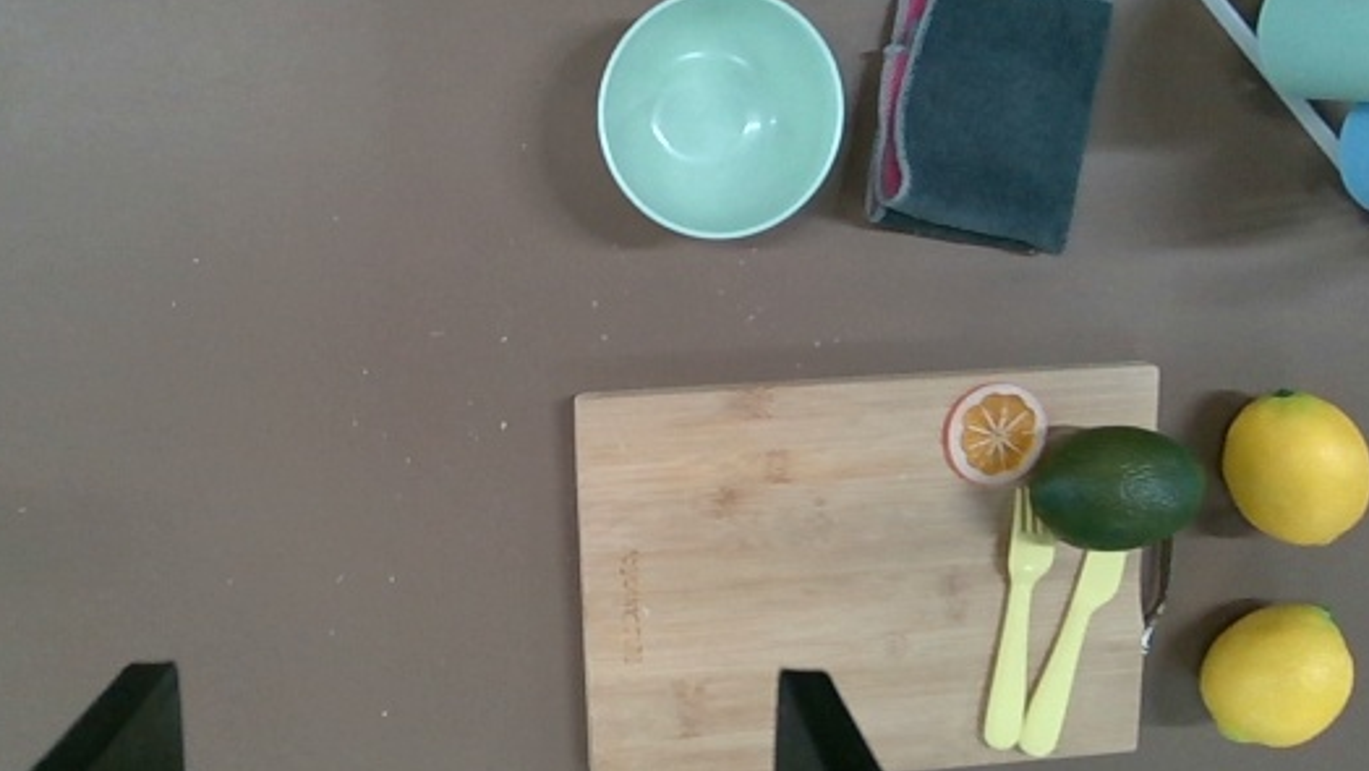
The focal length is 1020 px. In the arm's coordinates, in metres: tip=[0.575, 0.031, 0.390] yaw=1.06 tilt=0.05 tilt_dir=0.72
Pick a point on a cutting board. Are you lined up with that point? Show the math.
Cutting board: at (777, 524)
Spot straight below the gripper: (495, 341)
Gap right in the image ≈ 0.155 m
Gap up in the image ≈ -0.105 m
Image right, in the arm's axes = (cos(yaw), sin(yaw)) = (cos(1.06), sin(1.06)) = (0.489, 0.872)
Image up, in the arm's axes = (-sin(yaw), cos(yaw)) = (-0.872, 0.489)
Move = gap right * image right + gap up * image up = 0.155 * (0.489, 0.872) + (-0.105) * (-0.872, 0.489) = (0.167, 0.084) m
Target = tip + move = (0.575, 0.031) + (0.167, 0.084) = (0.742, 0.115) m
Distance to move = sqrt(0.167^2 + 0.084^2) = 0.187 m
Lined up (within 0.02 m)? 0.187 >= 0.02, so no
